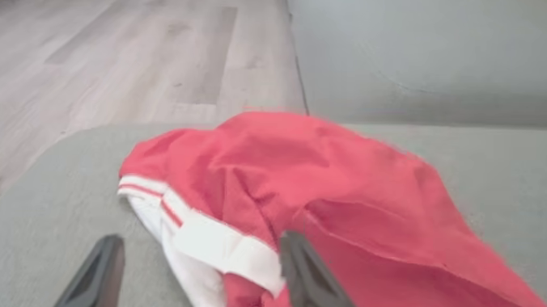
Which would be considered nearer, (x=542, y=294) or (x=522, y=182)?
(x=542, y=294)

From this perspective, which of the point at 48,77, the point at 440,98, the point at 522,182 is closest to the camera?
the point at 522,182

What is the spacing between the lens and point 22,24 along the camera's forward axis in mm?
1899

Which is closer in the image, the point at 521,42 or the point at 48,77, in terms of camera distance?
the point at 521,42

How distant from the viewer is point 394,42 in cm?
71.5

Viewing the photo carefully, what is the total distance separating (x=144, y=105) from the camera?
1.228 metres

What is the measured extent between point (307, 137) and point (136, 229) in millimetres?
130

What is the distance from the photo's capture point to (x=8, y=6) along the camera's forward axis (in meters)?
2.174

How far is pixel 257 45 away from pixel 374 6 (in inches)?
35.69

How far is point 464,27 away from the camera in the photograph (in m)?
0.741

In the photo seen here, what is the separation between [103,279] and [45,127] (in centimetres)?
118.2

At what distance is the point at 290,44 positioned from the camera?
5.814 feet

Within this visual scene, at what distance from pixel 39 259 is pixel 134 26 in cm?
188.6

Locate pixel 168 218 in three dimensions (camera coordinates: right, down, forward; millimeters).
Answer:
(-62, 39, 229)

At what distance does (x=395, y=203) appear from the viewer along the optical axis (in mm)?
222

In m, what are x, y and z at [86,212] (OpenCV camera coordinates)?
(-0.141, 0.043, 0.279)

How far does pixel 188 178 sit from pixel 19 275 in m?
0.128

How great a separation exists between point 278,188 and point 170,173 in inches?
2.90

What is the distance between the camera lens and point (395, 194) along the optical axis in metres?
0.226

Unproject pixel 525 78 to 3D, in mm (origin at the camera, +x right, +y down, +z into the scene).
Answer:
(345, -100, 628)

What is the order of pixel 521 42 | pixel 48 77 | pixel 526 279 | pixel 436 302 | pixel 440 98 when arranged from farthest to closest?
pixel 48 77, pixel 521 42, pixel 440 98, pixel 526 279, pixel 436 302

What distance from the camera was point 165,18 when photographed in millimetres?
2025

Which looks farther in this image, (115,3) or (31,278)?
(115,3)
